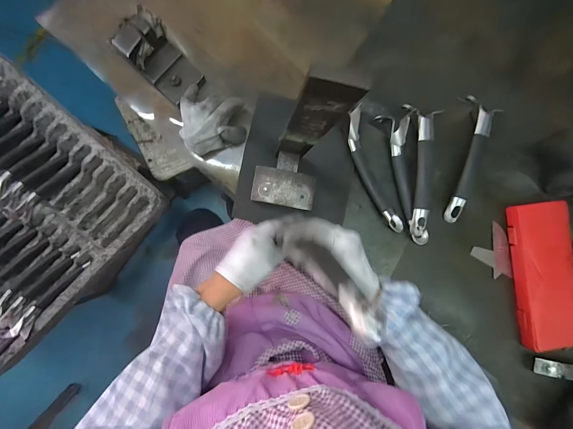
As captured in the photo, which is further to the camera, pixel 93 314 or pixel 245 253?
pixel 93 314

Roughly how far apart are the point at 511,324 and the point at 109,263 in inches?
33.07

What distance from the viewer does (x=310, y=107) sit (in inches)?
8.43

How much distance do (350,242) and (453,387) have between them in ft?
0.695

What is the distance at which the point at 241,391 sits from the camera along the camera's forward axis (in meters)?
0.272

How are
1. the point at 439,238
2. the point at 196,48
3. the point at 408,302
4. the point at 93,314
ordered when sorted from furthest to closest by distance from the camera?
the point at 93,314 → the point at 439,238 → the point at 196,48 → the point at 408,302

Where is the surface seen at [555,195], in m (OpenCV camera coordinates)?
(0.473, -0.034, 0.485)

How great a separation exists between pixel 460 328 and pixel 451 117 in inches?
14.86

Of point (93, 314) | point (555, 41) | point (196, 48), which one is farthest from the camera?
point (93, 314)

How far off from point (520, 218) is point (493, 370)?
0.281 m

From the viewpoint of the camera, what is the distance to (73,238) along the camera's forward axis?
623 millimetres

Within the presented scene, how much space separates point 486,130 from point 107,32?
2.054 feet

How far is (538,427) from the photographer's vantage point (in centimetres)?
49.9

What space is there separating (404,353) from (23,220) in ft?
2.553

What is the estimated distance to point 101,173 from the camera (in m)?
0.638

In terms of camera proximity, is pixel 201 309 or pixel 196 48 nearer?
pixel 201 309

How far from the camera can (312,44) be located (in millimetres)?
468

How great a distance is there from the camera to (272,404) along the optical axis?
0.252 metres

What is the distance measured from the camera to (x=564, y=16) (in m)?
0.575

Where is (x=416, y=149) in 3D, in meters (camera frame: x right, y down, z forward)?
(0.212, -0.106, 0.452)

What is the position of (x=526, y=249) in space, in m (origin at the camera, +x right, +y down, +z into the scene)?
(0.416, 0.061, 0.478)

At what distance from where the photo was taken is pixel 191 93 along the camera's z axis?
375 mm

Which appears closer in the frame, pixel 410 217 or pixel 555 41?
pixel 410 217
